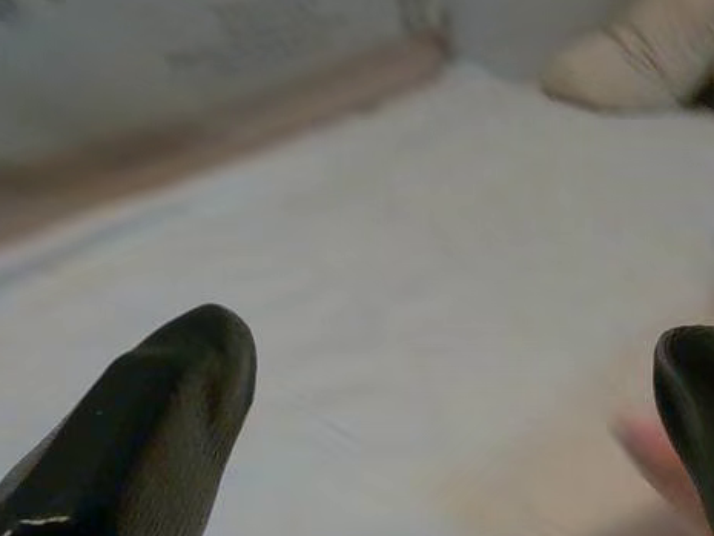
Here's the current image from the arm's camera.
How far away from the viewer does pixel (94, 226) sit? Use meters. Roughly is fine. The depth is 0.56 m.
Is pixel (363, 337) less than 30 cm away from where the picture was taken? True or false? False
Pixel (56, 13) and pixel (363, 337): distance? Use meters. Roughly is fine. Estimated: 0.40 m.
